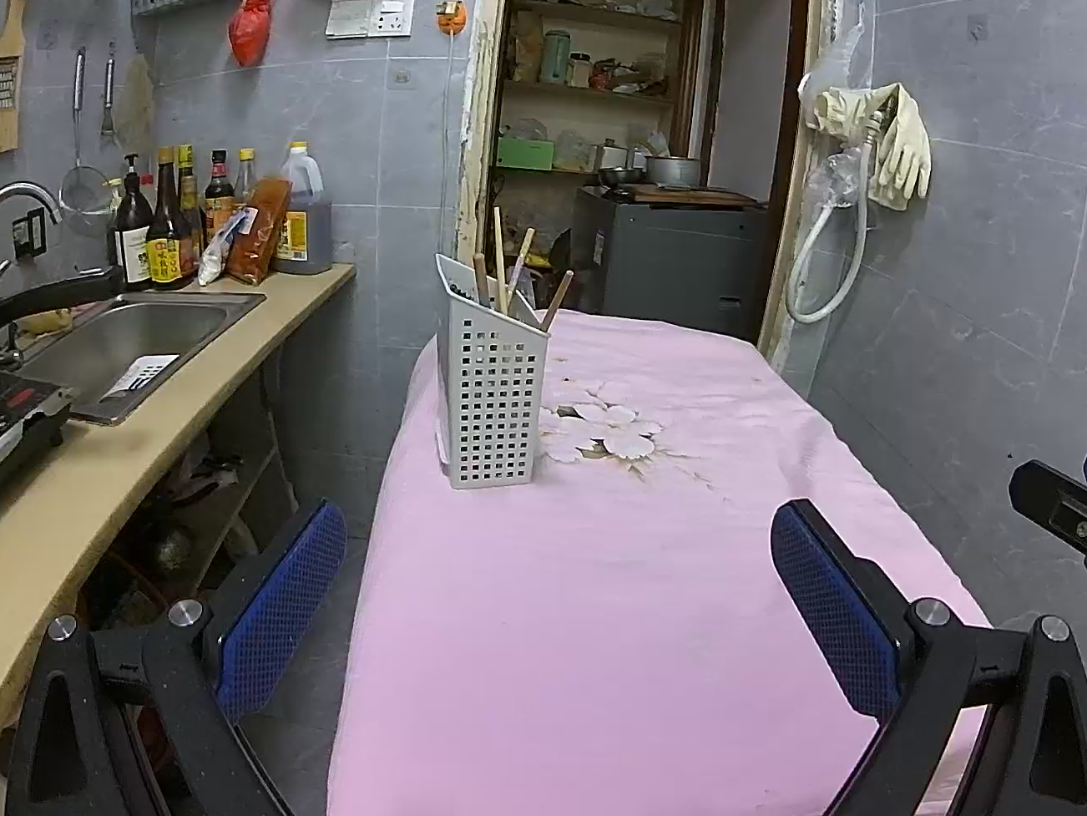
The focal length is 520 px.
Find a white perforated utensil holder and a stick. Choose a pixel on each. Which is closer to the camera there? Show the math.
White perforated utensil holder: pixel (490, 357), depth ≈ 36.8 cm
Stick: pixel (499, 289), depth ≈ 45.1 cm
Depths: 36.8 < 45.1
Closer to the camera: white perforated utensil holder
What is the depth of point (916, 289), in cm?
80.0
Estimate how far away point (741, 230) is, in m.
1.419
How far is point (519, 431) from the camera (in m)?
0.404
